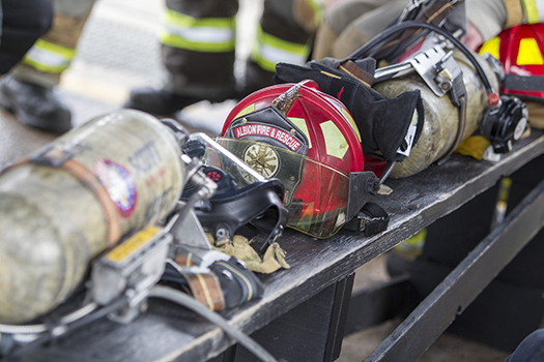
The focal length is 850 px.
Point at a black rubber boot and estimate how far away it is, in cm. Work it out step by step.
Position in the image: (159, 101)
Opposite edges: (127, 100), (202, 99)
Size in pixels = √((202 - 127)² + (100 - 99)²) = 75 px
Physical size ≈ 28.2 cm
Depth = focal length × physical size / size in pixels = 850 × 28.2 / 75 = 319.6 cm
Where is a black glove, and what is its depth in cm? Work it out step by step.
Position in the image: (363, 102)
Opposite edges: (279, 63), (417, 139)
Size in pixels = √((417 - 279)² + (139 - 63)²) = 158 px
Physical size ≈ 27.1 cm
Depth = focal length × physical size / size in pixels = 850 × 27.1 / 158 = 145.8 cm
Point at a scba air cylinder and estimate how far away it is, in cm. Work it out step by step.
Position in the image: (440, 114)
Opposite edges: (391, 176), (483, 59)
Size in pixels = √((483 - 391)² + (176 - 59)²) = 149 px
Physical size ≈ 28.1 cm
Depth = focal length × physical size / size in pixels = 850 × 28.1 / 149 = 160.3 cm
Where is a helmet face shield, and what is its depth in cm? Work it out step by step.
Position in the image: (298, 183)
Opposite edges: (219, 138), (345, 217)
Size in pixels = √((345 - 219)² + (217 - 138)²) = 149 px
Physical size ≈ 23.9 cm
Depth = focal length × physical size / size in pixels = 850 × 23.9 / 149 = 136.3 cm
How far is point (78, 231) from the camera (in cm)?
101.0
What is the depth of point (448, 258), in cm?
242.0
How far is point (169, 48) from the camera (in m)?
3.142
